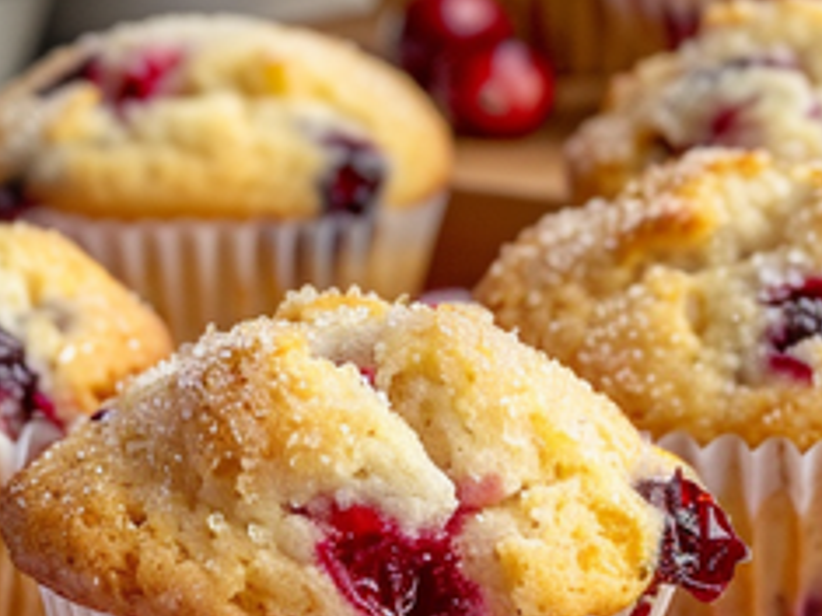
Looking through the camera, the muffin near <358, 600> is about 37 cm away.
